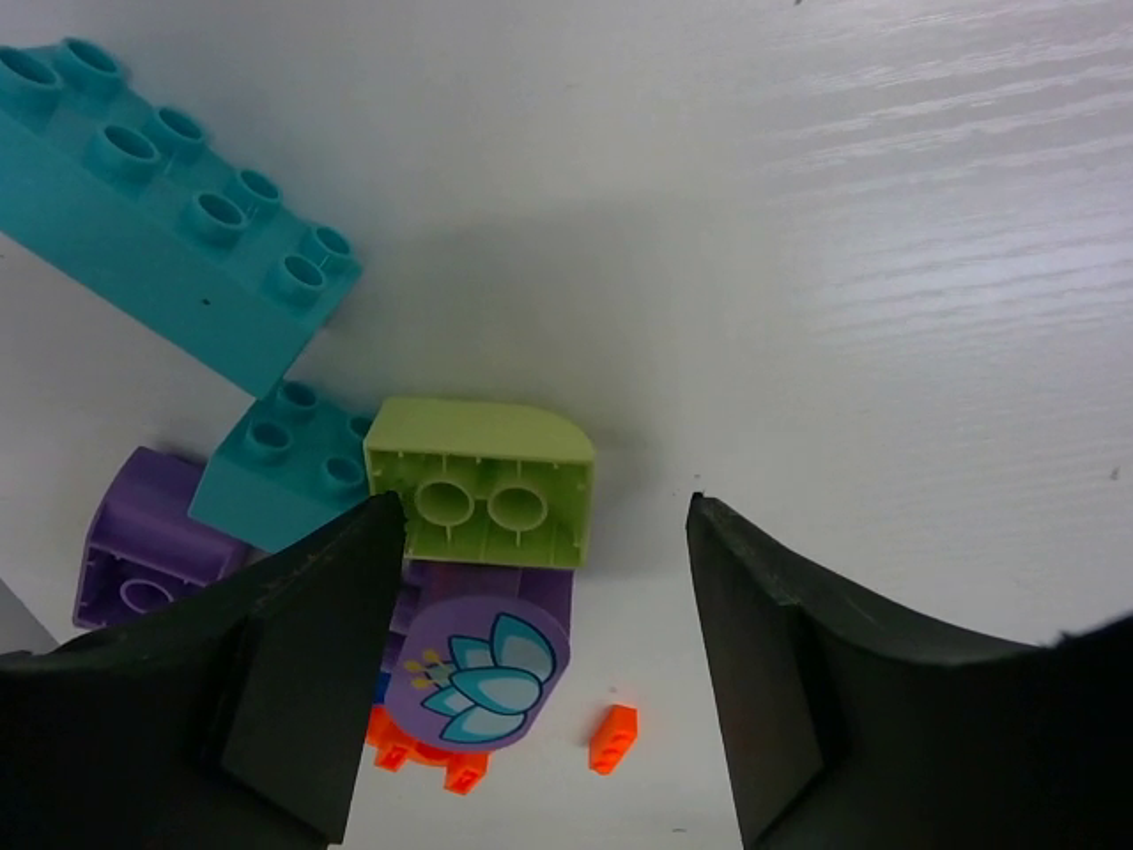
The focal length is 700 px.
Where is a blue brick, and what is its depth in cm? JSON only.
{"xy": [115, 186], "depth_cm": 10.8}
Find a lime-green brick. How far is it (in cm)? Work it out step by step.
Location: (493, 479)
Edges: (368, 475), (592, 490)
Size in the image = √((592 − 368)² + (490 − 475)²) = 225 px
Physical size ≈ 4.7 cm
Distance = focal length × physical size ÷ size in the image = 700 × 4.7 ÷ 225 = 14.6 cm
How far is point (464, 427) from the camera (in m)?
0.15
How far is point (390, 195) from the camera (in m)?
0.14
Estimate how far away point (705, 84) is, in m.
0.12
